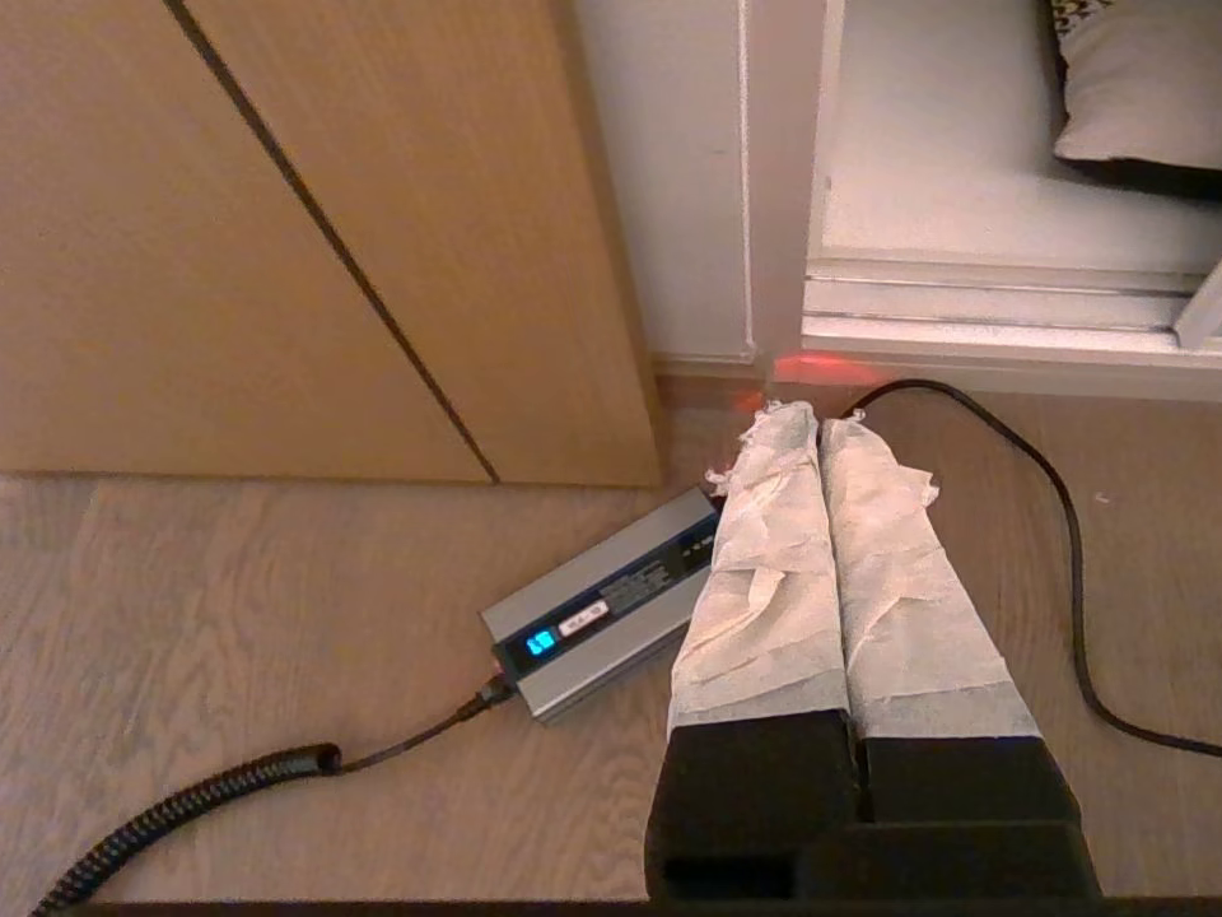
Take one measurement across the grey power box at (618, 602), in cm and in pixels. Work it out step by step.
Actual span ≈ 10.5 cm
Endpoints: (587, 550), (648, 654)
Apparent span = √((648 − 587)² + (654 − 550)²) = 121 px
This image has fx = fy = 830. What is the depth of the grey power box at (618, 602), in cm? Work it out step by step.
Distance = focal length × actual span / apparent span = 830 × 10.5 / 121 = 72.0 cm
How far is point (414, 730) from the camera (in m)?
0.705
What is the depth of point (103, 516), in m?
0.797
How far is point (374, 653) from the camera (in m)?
0.735
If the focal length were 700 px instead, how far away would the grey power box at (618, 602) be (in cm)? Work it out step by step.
Distance = focal length × actual span / apparent span = 700 × 10.5 / 121 = 60.7 cm
